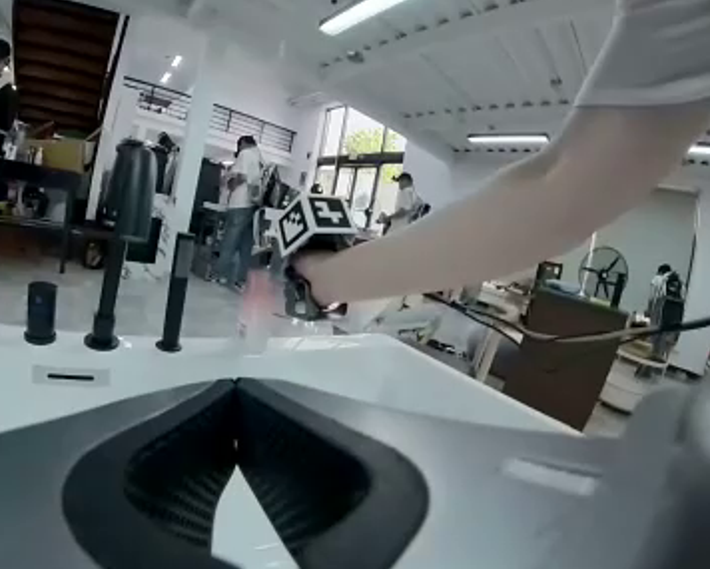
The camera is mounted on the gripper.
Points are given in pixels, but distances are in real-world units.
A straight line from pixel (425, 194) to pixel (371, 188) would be 1.25 m long.
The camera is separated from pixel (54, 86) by 1.95 m.
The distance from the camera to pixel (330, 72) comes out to 3.33 m.
